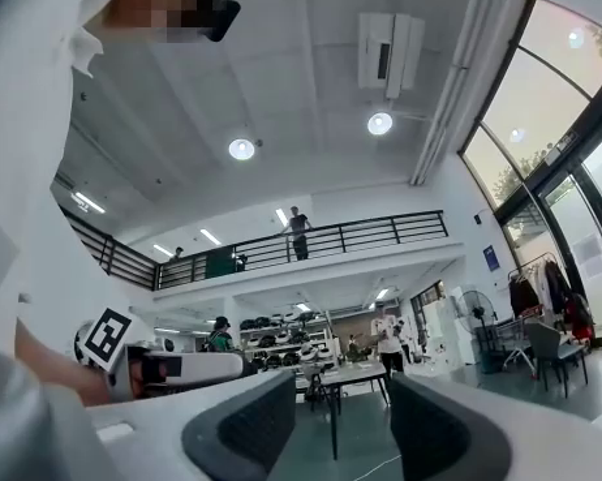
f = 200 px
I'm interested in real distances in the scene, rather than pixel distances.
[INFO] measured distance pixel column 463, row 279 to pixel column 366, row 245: 2.53m
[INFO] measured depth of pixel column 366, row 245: 4.42m
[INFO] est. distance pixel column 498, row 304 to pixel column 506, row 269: 0.73m
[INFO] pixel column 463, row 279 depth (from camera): 3.64m
